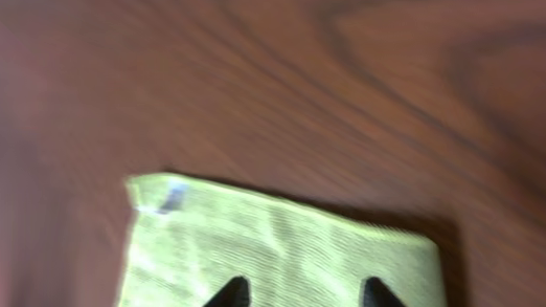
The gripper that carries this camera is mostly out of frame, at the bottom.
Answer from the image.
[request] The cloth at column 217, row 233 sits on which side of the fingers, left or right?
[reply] Left.
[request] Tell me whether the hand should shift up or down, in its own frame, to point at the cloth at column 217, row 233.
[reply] Down.
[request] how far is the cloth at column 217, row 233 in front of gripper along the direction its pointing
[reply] 13 centimeters.
